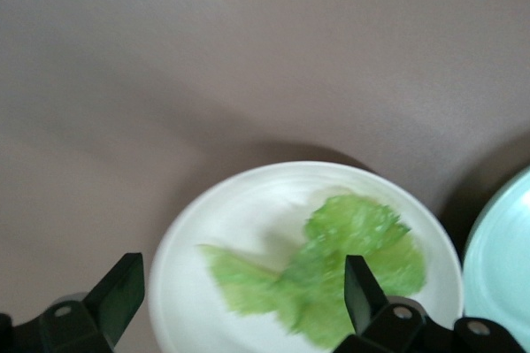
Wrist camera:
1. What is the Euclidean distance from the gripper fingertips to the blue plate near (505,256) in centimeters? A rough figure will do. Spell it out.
twenty centimetres
